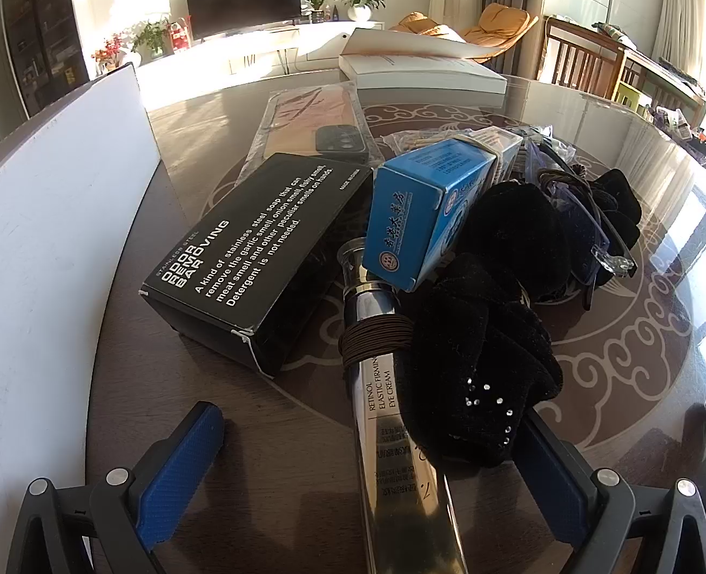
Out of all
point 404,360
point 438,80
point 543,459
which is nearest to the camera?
point 543,459

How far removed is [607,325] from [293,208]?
16.1 centimetres

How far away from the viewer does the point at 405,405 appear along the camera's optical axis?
96 millimetres

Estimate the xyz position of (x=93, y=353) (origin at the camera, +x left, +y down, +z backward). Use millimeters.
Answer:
(129, 30, -125)

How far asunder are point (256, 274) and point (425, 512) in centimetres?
9.3

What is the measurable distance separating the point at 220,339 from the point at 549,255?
0.122 metres

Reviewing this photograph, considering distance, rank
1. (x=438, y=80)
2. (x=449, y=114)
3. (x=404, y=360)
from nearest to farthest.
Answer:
1. (x=404, y=360)
2. (x=449, y=114)
3. (x=438, y=80)

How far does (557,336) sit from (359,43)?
1.306 ft

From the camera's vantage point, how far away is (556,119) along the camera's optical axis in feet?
1.005

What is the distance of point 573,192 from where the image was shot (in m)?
0.122

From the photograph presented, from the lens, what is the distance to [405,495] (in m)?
0.082

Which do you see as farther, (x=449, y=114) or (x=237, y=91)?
(x=237, y=91)

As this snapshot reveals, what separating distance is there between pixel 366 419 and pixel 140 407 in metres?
0.096

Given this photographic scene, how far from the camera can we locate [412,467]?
0.086 metres

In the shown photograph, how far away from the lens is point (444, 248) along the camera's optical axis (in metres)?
0.115

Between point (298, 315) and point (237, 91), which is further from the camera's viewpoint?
point (237, 91)

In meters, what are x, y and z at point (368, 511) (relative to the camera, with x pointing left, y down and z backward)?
(-0.004, 0.067, -0.082)

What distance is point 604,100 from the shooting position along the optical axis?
1.471 ft

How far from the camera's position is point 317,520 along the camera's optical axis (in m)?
0.088

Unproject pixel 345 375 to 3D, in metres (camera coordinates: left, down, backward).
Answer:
(0.003, 0.031, -0.112)

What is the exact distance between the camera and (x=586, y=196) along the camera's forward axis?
0.398 ft

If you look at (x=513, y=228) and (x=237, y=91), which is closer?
(x=513, y=228)

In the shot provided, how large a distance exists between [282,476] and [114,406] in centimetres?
8.4
